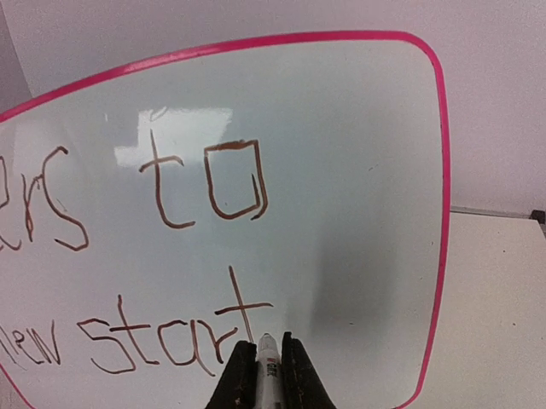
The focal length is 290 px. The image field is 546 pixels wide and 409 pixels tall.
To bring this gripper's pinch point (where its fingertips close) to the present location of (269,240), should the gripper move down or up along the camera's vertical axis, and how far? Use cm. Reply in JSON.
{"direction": "up", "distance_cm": 3.0}

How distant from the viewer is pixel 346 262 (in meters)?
0.172

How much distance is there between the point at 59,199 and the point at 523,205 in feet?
1.980

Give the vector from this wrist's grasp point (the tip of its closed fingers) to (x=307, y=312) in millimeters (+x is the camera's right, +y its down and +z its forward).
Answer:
(24, 18, 86)

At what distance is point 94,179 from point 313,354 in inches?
7.33

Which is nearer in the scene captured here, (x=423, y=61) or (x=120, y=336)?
(x=423, y=61)

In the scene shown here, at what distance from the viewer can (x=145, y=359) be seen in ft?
0.613

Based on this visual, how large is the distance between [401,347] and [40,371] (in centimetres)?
32.7

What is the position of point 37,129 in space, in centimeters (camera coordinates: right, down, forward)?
(-14.5, -4.7, 14.3)

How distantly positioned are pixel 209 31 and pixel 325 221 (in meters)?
0.345

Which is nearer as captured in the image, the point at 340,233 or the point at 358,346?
the point at 340,233

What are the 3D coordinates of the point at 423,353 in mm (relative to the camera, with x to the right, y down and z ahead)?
(129, 122, 197)

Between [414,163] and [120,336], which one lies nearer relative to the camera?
[414,163]

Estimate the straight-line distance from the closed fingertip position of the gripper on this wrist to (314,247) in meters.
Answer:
0.083

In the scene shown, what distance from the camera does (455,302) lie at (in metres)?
0.296

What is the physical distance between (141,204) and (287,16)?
305 mm

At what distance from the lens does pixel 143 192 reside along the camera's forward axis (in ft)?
0.515

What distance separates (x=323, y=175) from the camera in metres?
0.159

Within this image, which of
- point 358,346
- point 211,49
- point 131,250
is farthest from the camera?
point 358,346

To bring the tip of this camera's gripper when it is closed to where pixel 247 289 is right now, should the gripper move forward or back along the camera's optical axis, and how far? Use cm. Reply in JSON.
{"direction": "forward", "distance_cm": 8.0}

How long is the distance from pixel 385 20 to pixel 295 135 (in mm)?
257

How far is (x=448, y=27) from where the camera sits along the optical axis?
0.258 m

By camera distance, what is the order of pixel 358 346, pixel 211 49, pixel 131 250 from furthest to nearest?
pixel 358 346
pixel 131 250
pixel 211 49

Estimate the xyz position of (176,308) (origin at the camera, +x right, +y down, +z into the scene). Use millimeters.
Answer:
(-58, 68, 176)

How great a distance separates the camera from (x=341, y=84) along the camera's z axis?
0.483ft

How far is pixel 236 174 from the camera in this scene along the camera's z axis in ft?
0.515

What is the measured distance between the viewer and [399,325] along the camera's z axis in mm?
187
